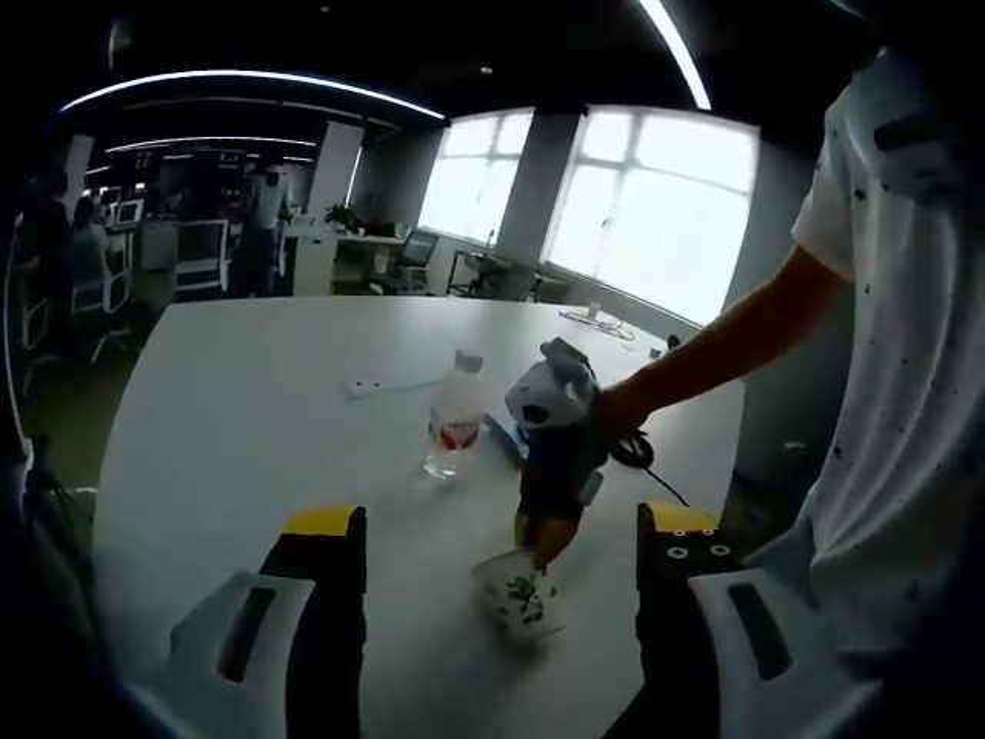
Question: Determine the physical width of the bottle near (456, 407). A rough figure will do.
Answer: 2 in

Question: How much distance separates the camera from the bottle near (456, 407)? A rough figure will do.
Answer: 14 in

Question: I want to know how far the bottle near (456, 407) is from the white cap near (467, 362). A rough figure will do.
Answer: 2 in

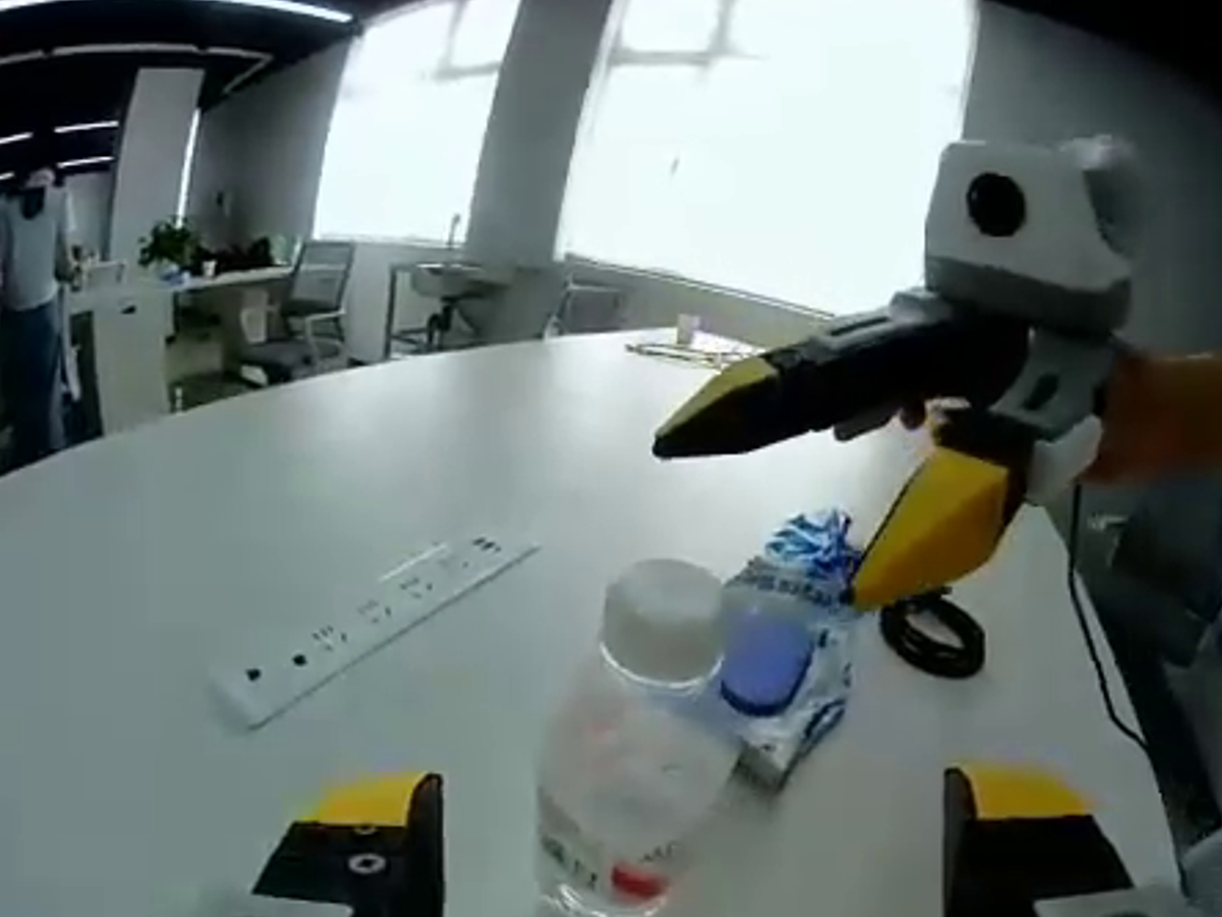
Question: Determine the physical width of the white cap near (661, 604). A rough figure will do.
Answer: 1 in

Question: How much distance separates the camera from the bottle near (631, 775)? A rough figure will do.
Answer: 6 in

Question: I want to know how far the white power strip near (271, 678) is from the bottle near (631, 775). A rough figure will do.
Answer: 11 in

